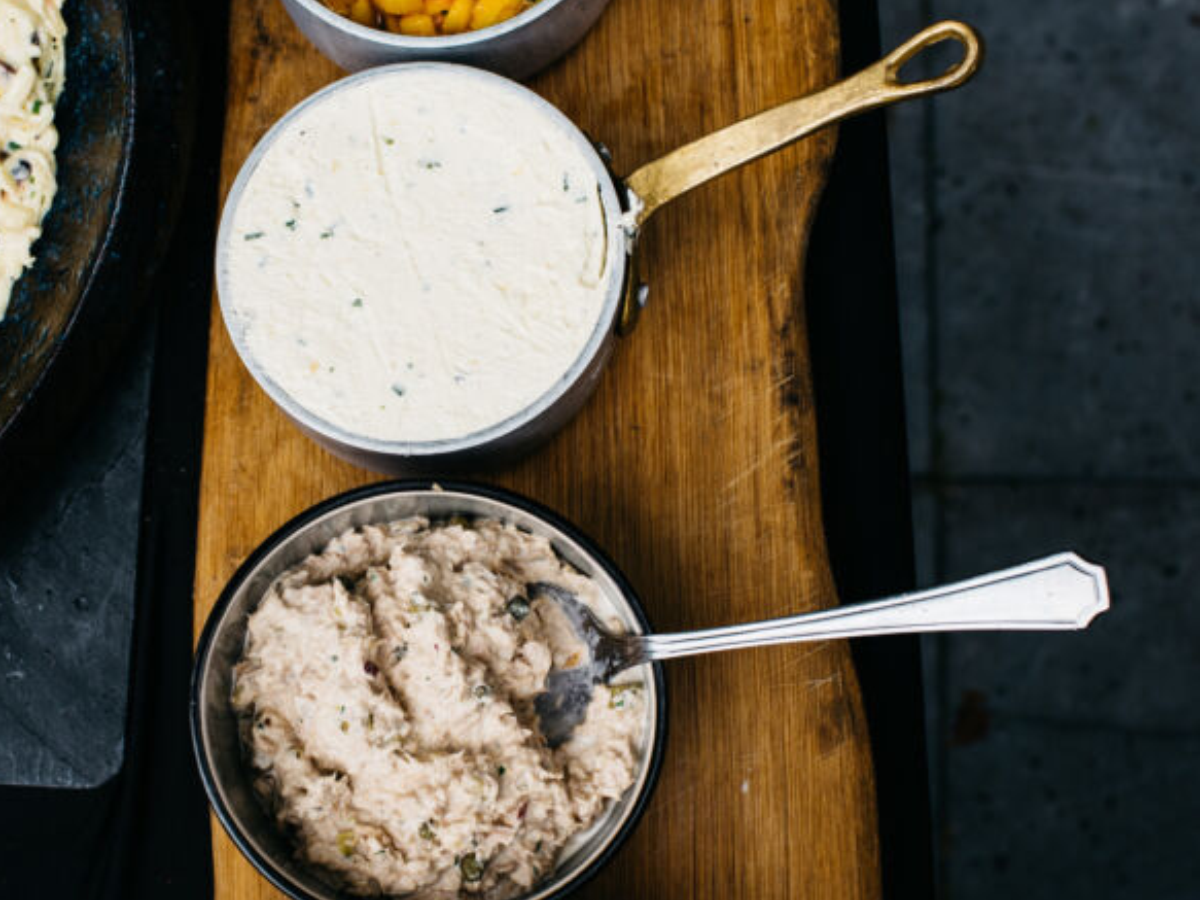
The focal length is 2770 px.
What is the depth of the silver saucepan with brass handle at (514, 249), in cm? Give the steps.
Opposite edges: (258, 143), (961, 86)
Physical size parallel to the image plane ≈ 18.6 cm
Apparent size = √((961 − 258)² + (143 − 86)²) = 705 px
Distance = focal length × physical size / apparent size = 2770 × 18.6 / 705 = 73.1 cm
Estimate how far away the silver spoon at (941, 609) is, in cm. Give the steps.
Opposite edges: (546, 635), (1110, 602)
Physical size parallel to the image plane ≈ 14.2 cm
Apparent size = √((1110 − 546)² + (635 − 602)²) = 565 px
Distance = focal length × physical size / apparent size = 2770 × 14.2 / 565 = 69.6 cm
